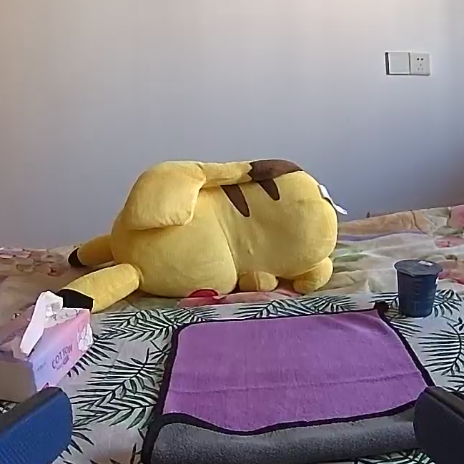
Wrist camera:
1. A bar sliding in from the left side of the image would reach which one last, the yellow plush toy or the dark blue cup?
The dark blue cup
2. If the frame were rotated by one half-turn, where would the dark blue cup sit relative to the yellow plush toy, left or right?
Left
